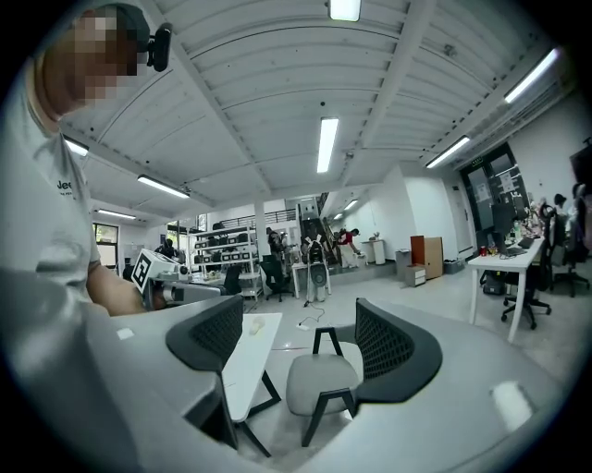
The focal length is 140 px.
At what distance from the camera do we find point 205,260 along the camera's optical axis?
3.528 metres

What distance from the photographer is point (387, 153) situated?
2.550 meters

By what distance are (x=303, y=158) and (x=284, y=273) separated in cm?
259.1

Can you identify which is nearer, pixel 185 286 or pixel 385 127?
pixel 185 286

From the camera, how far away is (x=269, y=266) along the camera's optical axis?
3036 millimetres

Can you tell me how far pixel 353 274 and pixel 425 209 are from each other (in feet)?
8.199

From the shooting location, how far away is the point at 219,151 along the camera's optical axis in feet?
6.623

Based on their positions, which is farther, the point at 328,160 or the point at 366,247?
the point at 366,247

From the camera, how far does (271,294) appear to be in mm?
3438

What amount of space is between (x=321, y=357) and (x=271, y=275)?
2477 mm

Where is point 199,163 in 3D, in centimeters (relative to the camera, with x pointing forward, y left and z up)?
(216.8, 180.3, 125.9)

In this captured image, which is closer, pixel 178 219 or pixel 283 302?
pixel 283 302

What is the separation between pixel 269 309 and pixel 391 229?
12.369 feet

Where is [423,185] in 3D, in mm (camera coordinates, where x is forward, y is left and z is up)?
(2697, -3193, 1129)

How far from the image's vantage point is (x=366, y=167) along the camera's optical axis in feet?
10.247

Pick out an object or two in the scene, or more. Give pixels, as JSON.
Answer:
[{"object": "chair", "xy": [320, 384]}]

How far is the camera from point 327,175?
3486mm

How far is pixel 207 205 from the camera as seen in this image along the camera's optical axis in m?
3.713
